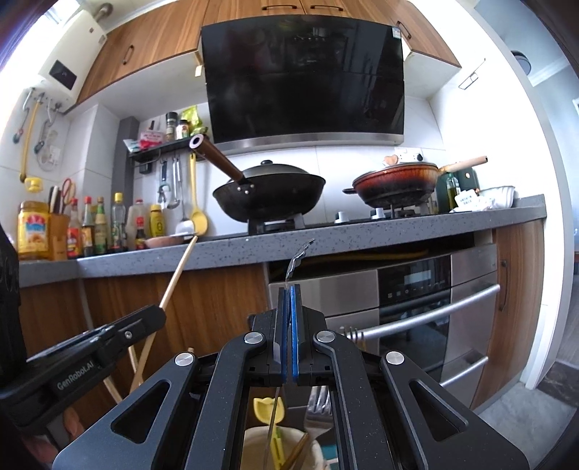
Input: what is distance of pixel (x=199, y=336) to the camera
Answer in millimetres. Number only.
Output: 371
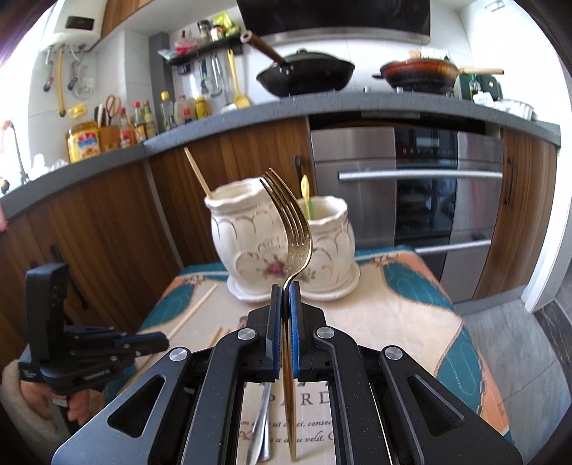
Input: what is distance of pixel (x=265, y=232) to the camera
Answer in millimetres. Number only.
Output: 241
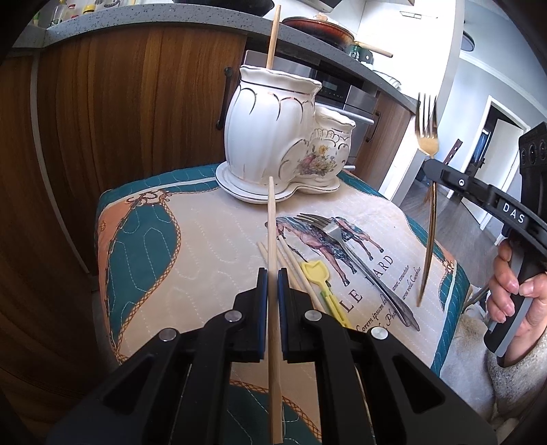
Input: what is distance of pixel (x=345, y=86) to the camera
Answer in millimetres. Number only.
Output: 552
